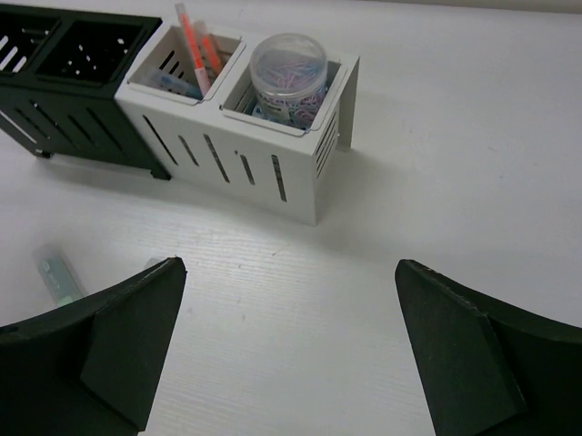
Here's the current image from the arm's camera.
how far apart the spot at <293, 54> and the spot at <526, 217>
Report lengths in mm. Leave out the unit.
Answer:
276
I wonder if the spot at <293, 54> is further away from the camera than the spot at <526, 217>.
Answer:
nope
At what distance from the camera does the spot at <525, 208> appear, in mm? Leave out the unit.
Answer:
357
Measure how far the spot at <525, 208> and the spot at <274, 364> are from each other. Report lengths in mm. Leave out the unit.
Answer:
290
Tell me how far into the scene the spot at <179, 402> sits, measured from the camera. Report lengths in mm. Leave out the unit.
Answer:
306
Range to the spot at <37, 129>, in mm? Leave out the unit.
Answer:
376
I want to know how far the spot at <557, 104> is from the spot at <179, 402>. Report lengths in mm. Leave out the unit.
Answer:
510
